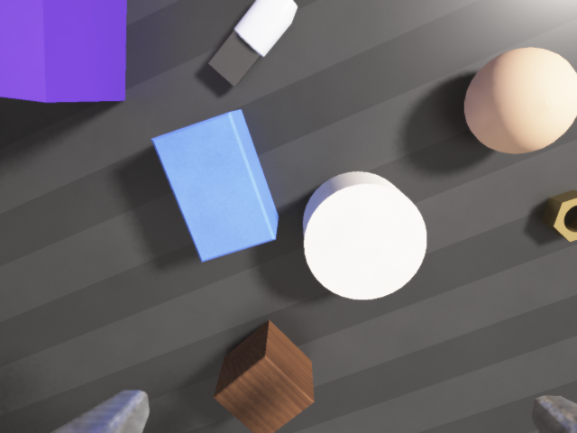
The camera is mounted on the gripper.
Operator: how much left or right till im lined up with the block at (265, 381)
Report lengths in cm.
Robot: 2.4 left
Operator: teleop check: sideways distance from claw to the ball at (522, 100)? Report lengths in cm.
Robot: 6.8 right
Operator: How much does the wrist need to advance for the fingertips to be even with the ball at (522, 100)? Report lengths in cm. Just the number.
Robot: 6.8
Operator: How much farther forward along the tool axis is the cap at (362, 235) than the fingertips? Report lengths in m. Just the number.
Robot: 0.077
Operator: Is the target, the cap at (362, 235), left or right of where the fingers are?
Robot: right
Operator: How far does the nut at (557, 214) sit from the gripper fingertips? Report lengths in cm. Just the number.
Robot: 14.5
